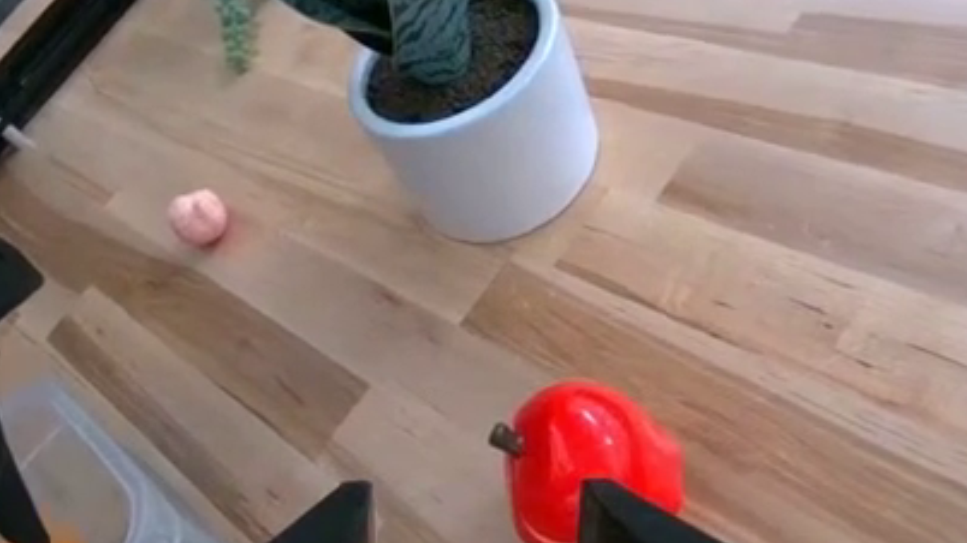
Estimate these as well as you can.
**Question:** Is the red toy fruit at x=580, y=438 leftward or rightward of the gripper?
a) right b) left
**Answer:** a

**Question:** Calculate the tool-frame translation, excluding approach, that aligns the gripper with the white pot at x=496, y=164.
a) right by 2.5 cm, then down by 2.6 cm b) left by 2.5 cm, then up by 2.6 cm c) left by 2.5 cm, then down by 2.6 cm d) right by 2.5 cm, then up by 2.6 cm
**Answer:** d

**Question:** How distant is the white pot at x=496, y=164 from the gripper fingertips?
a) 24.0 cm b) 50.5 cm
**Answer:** a

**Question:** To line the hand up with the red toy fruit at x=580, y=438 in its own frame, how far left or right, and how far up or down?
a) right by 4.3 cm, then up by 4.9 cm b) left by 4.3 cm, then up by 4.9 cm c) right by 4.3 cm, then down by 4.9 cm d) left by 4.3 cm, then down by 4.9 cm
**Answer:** c

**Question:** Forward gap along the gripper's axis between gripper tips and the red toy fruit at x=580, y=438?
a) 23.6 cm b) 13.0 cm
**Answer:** b

